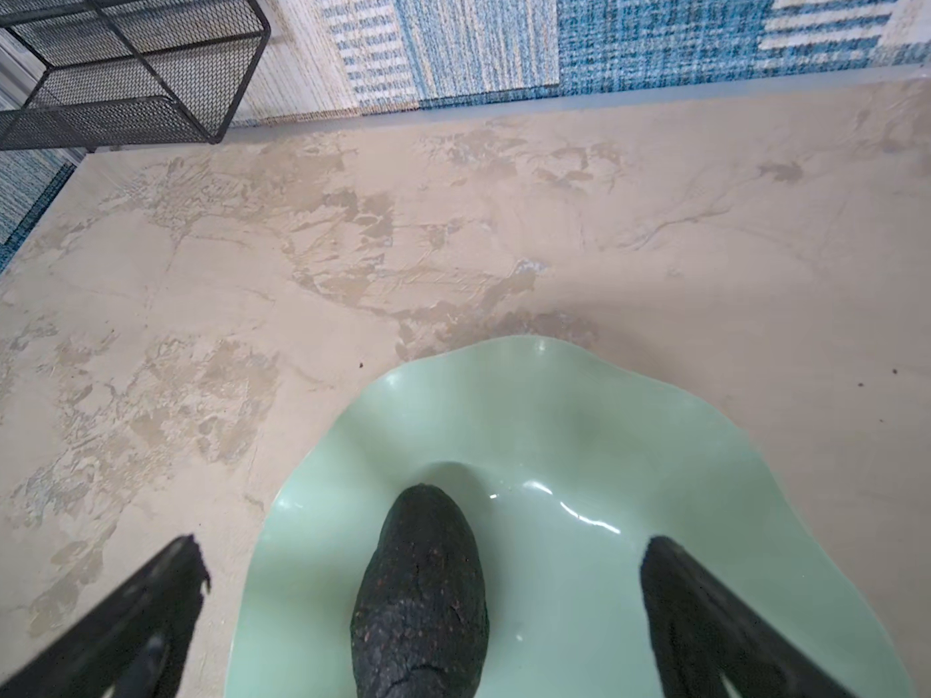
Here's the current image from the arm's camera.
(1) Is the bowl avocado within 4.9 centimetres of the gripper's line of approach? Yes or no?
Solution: no
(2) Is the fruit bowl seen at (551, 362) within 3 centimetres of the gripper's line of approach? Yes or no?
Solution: no
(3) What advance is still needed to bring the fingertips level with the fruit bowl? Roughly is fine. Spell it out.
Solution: eleven centimetres
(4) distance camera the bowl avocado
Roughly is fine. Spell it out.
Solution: eighteen centimetres
